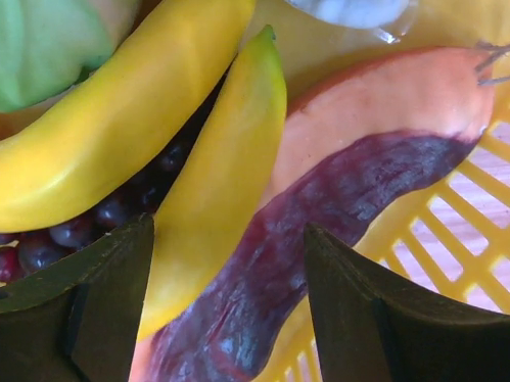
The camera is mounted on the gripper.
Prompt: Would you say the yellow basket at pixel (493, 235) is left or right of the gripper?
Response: right

